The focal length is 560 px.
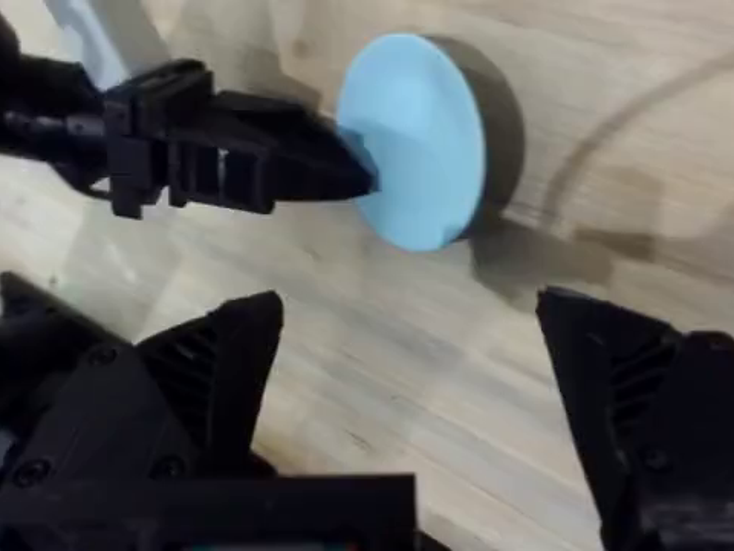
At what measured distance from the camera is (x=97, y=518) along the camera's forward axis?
0.10 meters

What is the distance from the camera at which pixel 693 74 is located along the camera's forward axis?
0.24m

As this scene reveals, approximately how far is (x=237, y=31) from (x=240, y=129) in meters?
0.11

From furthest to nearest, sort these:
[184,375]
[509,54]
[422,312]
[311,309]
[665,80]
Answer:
[311,309], [422,312], [509,54], [665,80], [184,375]

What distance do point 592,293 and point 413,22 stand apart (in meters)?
0.17

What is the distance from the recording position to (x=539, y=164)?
0.28 meters

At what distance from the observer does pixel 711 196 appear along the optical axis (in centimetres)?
24.6

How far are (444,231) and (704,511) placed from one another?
0.700ft

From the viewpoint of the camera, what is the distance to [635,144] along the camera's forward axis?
25.7cm

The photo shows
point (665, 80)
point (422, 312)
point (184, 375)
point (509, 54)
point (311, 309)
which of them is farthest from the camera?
point (311, 309)

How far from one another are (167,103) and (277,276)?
0.522ft

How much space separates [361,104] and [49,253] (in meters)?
0.39

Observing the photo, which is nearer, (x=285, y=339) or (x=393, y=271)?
(x=393, y=271)

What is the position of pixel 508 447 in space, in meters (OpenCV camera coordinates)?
(0.087, 0.106, 0.341)

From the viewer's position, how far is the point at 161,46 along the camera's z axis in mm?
314

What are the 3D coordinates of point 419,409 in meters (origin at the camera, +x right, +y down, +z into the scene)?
(0.035, 0.089, 0.371)

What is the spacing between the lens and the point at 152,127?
0.27 m

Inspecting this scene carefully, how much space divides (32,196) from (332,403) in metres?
0.36

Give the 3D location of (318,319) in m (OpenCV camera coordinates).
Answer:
(-0.033, 0.031, 0.397)

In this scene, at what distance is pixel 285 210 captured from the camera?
1.267 ft

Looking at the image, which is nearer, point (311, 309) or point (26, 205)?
point (311, 309)

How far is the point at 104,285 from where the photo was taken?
0.53m

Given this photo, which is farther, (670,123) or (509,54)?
(509,54)
